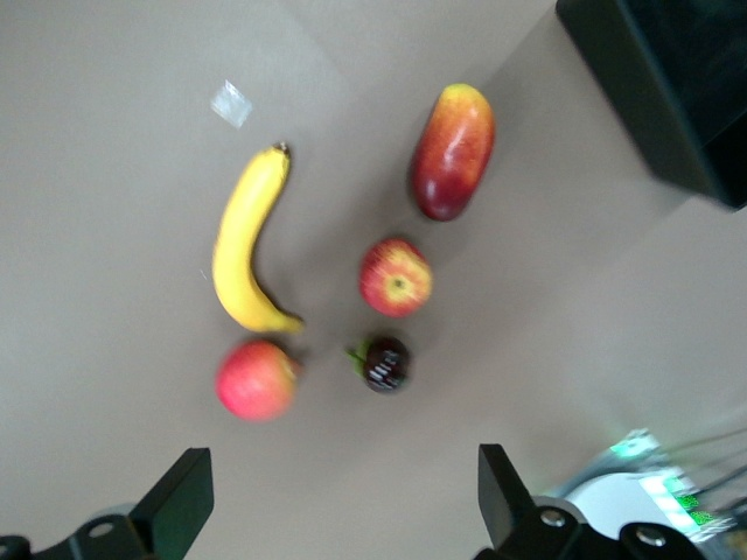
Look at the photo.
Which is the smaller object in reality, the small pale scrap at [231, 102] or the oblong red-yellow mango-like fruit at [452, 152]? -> small pale scrap
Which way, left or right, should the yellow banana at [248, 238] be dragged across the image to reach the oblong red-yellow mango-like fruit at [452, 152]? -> right
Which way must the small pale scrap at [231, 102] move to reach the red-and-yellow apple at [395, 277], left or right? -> right
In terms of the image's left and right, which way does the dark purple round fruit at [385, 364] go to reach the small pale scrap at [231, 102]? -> left
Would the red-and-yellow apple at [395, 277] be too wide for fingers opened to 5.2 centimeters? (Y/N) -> Y
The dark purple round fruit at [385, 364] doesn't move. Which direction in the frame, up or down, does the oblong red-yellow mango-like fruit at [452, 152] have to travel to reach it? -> down
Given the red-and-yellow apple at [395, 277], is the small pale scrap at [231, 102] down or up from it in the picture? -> up
